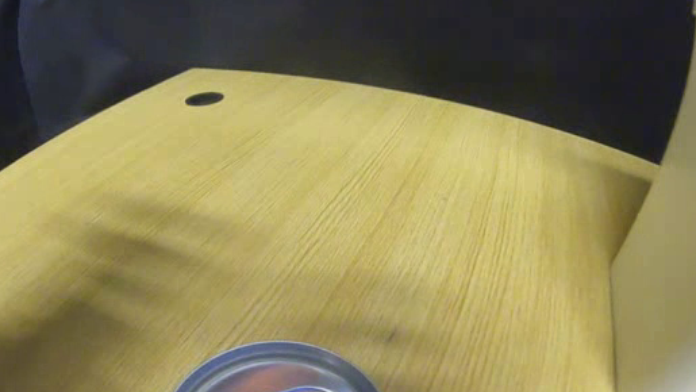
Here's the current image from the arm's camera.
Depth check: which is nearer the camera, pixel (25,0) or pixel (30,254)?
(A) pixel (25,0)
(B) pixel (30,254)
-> B
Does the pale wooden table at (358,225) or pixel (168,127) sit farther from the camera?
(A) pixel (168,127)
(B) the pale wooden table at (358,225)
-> A
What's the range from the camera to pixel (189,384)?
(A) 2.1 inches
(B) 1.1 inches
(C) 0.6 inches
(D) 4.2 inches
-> D
